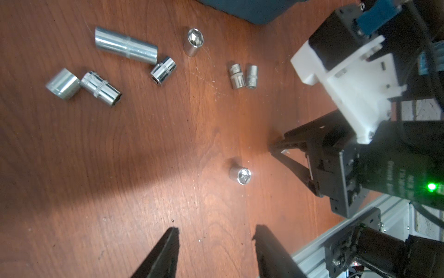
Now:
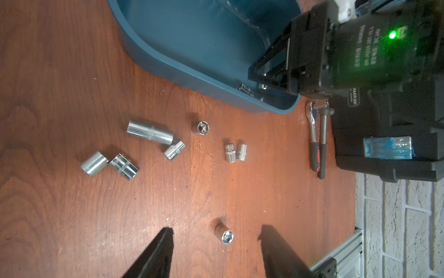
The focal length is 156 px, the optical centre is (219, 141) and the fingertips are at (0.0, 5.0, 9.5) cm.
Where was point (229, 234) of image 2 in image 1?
[246, 174]
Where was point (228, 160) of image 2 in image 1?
[235, 87]
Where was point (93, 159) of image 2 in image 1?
[60, 78]
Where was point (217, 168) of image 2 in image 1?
[223, 98]
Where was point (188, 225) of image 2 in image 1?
[195, 165]
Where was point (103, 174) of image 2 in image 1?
[80, 101]
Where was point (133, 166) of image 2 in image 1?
[111, 87]
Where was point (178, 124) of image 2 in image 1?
[164, 41]
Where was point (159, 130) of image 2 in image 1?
[138, 42]
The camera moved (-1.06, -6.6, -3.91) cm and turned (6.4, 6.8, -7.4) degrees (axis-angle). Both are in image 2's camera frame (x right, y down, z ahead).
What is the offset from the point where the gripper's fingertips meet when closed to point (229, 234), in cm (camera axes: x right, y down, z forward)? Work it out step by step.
Match in image 1: (246, 174)
Lens distortion: small, but non-square pixels can throw off triangulation
Depth ≈ 22.9 cm
Right of the camera ≈ 1.5 cm
Down from the camera ≈ 12.9 cm
Offset = (right, down, depth) - fingertips = (1.5, 12.9, 22.9) - (0.0, 5.0, 9.5) = (1.5, 7.9, 13.4) cm
Between the fingers? no
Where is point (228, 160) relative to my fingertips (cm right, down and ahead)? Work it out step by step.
Match in image 1: (235, 87)
Lens distortion: small, but non-square pixels can throw off triangulation
Depth ≈ 23.9 cm
Right of the camera = (x - centre x) * depth / focal length = (228 - 219) * 23.9 / 156 = 1.4 cm
Down from the camera = (y - centre y) * depth / focal length = (160 - 141) * 23.9 / 156 = 2.9 cm
Offset = (right, down, depth) - fingertips = (1.4, 2.9, 23.9) - (0.0, 5.0, 9.5) = (1.4, -2.1, 14.4) cm
Between the fingers? no
